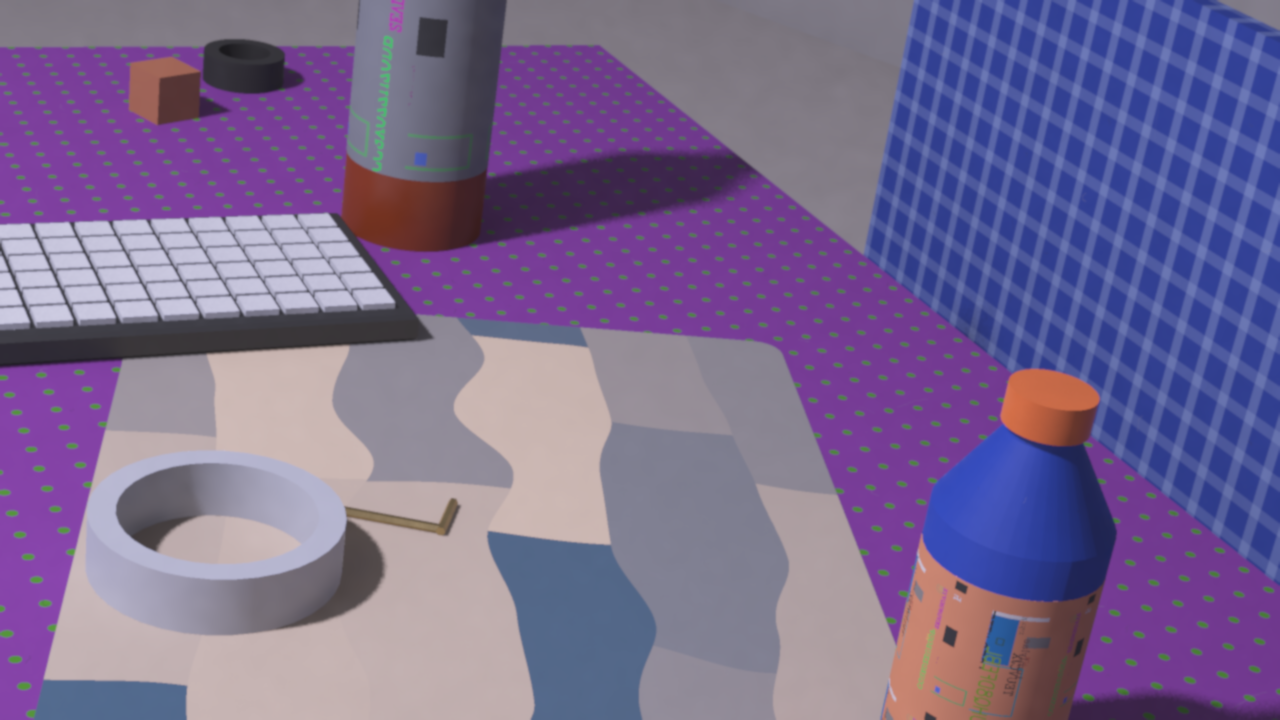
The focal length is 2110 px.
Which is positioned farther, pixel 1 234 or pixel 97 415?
pixel 1 234

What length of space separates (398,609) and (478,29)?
379 mm

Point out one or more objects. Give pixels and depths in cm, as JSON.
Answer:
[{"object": "hex key", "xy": [405, 521], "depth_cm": 85.7}, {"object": "block", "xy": [164, 90], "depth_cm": 122.7}]

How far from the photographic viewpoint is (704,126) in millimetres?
3383

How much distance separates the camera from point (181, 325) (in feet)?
3.17

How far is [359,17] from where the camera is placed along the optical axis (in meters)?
1.09

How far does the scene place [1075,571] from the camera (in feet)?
2.27

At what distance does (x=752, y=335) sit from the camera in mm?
1080

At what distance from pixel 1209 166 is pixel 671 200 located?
35.2cm

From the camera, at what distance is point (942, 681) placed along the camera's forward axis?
0.71 metres

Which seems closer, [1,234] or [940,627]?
[940,627]

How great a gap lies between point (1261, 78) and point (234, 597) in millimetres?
778

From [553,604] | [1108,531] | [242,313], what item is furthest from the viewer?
[242,313]

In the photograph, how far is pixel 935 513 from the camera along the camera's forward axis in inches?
27.82

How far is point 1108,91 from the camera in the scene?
1.41 meters

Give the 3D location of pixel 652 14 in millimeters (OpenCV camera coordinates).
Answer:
(23, -642, 3925)

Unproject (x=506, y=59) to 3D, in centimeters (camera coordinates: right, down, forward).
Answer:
(-9.1, -20.5, 143.9)

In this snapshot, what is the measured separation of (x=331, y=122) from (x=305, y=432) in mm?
402
